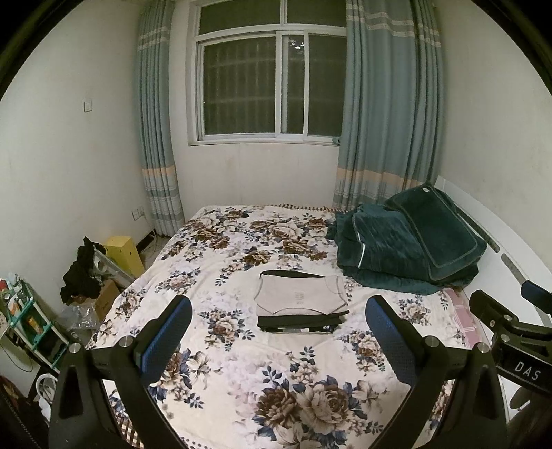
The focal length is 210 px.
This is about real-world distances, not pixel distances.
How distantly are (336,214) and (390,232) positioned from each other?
1.805ft

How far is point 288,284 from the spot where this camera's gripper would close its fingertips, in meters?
0.642

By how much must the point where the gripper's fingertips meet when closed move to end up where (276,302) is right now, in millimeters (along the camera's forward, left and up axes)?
(553, 2, -200)

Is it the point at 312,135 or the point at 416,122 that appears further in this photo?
the point at 312,135

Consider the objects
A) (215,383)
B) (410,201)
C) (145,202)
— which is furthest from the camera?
(145,202)

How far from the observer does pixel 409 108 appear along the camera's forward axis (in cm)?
115.9

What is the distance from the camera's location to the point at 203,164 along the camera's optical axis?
1.789 metres

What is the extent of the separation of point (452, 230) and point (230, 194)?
5.751ft

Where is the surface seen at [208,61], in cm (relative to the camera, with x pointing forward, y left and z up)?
(141.4, 64.3, 159.5)

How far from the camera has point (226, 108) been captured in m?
1.661

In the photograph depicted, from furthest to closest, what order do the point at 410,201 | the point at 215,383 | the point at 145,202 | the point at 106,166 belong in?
the point at 145,202, the point at 106,166, the point at 410,201, the point at 215,383

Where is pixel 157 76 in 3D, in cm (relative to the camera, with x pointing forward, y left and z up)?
(123.9, 104.7, 136.1)

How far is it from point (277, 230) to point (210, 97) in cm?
143.6

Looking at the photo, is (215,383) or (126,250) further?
(126,250)

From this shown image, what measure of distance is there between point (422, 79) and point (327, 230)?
1431 millimetres

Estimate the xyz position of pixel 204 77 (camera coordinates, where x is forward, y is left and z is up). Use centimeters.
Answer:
(151.0, 68.8, 146.0)

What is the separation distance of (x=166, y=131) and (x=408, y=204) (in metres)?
2.004

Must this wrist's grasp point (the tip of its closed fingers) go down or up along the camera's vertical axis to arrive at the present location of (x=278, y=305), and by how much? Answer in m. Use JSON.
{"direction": "down", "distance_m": 0.207}

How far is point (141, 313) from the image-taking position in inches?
29.24

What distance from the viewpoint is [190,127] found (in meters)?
1.659

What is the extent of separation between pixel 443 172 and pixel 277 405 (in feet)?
6.004

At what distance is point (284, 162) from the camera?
1680mm

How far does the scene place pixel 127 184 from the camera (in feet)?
5.385

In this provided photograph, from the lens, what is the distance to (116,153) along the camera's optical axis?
4.633 ft

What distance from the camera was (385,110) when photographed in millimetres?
1225

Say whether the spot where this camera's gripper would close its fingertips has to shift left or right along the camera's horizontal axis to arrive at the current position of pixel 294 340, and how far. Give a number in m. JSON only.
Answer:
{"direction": "right", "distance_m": 0.061}

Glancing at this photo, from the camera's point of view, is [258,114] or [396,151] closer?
[396,151]
